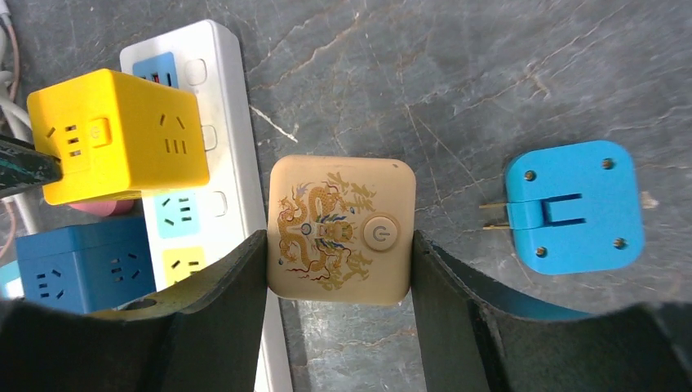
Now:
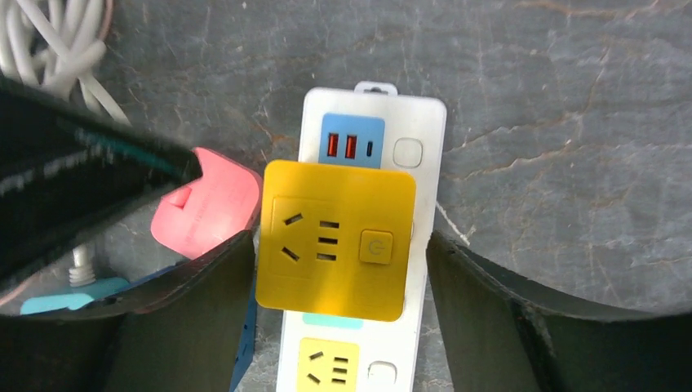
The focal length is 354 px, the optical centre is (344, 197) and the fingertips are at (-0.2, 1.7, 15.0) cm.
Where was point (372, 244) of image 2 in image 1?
[92, 131]
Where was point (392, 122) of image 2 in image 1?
[178, 51]
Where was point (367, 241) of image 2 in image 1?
[89, 130]
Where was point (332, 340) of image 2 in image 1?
[183, 248]
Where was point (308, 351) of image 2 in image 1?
[169, 261]
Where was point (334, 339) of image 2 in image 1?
[184, 246]
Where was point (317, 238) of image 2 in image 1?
[67, 141]
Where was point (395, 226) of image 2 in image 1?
[103, 111]
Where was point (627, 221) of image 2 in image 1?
[437, 70]
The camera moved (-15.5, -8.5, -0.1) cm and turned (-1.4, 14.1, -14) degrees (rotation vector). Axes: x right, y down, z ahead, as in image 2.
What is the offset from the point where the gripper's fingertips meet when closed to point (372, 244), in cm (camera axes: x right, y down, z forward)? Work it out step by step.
In image 1: (92, 131)
Lens distortion: small
With the camera's turn undone = (92, 131) rotated by (1.4, -14.1, 14) degrees = (-39, 18)
Shift in x = -39 − 372 = -411 px
Pixels from centre = -39 − 344 = -383 px
Depth = (focal length × move right − pixels from centre × move ahead) / shift = (354 × (-15.5) − (-383) × (-0.1)) / (-411) = (-5487 − 38.3) / (-411) = -5525.3 / (-411) = 13.4 cm
Right of the camera = (x − centre x) × depth / focal length = (372 − 344) × 13.4 / 354 = 1.1 cm
Down from the camera = (y − centre y) × depth / focal length = (244 − 197) × 13.4 / 354 = 1.8 cm
From the fingertips = (right, down, depth) − fingertips = (1.1, 1.8, 13.4) − (-0.2, 1.7, 15.0) = (1.3, 0.1, -1.6) cm
Between the fingers? maybe
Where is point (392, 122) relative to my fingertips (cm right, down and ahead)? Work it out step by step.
In image 1: (178, 51)
Lens distortion: small
With the camera's turn undone = (178, 51) rotated by (1.4, -14.1, 14) degrees = (105, -36)
Shift in x = 105 − 392 = -287 px
Pixels from centre = 105 − 344 = -239 px
Depth = (focal length × move right − pixels from centre × move ahead) / shift = (354 × (-15.5) − (-239) × (-0.1)) / (-287) = (-5487 − 23.9) / (-287) = -5510.9 / (-287) = 19.2 cm
Right of the camera = (x − centre x) × depth / focal length = (392 − 344) × 19.2 / 354 = 2.6 cm
Down from the camera = (y − centre y) × depth / focal length = (122 − 197) × 19.2 / 354 = -4.1 cm
From the fingertips = (right, down, depth) − fingertips = (2.6, -4.1, 19.2) − (-0.2, 1.7, 15.0) = (2.8, -5.8, 4.2) cm
Between the fingers? no
